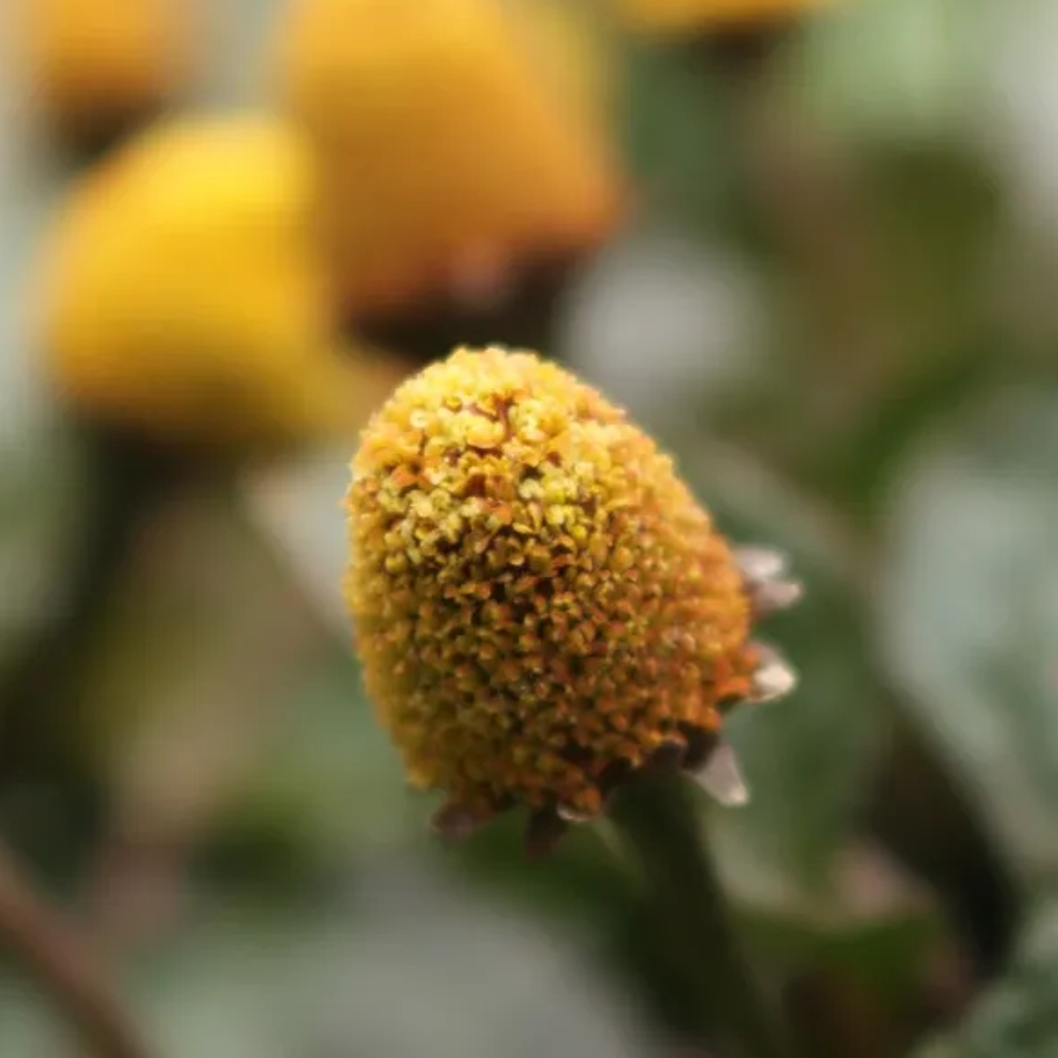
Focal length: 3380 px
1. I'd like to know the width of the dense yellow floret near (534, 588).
1.6 centimeters.
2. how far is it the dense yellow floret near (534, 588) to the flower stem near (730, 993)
2.6 centimeters.
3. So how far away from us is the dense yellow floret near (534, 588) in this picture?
14.0 centimeters.
